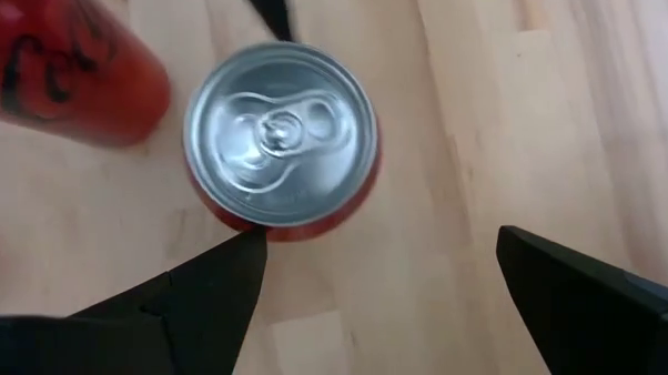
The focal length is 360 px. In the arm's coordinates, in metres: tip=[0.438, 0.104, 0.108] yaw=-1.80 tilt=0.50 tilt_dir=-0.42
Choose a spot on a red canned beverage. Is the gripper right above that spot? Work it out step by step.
Red canned beverage: at (84, 91)
Where the gripper would land: (349, 232)
Offset right in the picture ≈ -0.117 m
Offset up in the picture ≈ 0.057 m
Picture right, in the arm's axes = (cos(yaw), sin(yaw)) = (cos(-1.80), sin(-1.80)) = (-0.227, -0.974)
Picture up, in the arm's axes = (-sin(yaw), cos(yaw)) = (0.974, -0.227)
Move = offset right × picture right + offset up × picture up = -0.117 × (-0.227, -0.974) + 0.057 × (0.974, -0.227) = (0.082, 0.101) m
New position = tip + move = (0.438, 0.104) + (0.082, 0.101) = (0.520, 0.205) m
Length of the move = √(0.082² + 0.101²) = 0.130 m
Lined up (within 0.02 m)? 0.130 ≥ 0.02, so no
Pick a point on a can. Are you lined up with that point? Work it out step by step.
Can: at (282, 134)
Where the gripper would land: (349, 232)
Offset right in the picture ≈ -0.032 m
Offset up in the picture ≈ 0.030 m
Picture right, in the arm's axes = (cos(yaw), sin(yaw)) = (cos(-1.80), sin(-1.80)) = (-0.227, -0.974)
Picture up, in the arm's axes = (-sin(yaw), cos(yaw)) = (0.974, -0.227)
Move = offset right × picture right + offset up × picture up = -0.032 × (-0.227, -0.974) + 0.030 × (0.974, -0.227) = (0.036, 0.024) m
New position = tip + move = (0.438, 0.104) + (0.036, 0.024) = (0.474, 0.128) m
Length of the move = √(0.036² + 0.024²) = 0.043 m
Lined up (within 0.02 m)? 0.043 ≥ 0.02, so no
